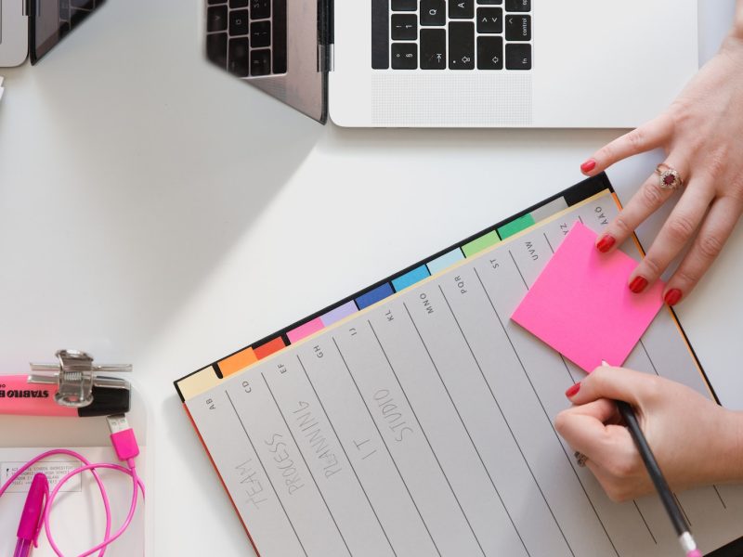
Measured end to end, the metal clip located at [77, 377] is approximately 0.062 m.
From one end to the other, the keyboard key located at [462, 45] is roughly 0.030 m.
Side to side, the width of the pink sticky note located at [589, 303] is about 0.076 m.
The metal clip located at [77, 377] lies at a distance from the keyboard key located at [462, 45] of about 0.322 m.
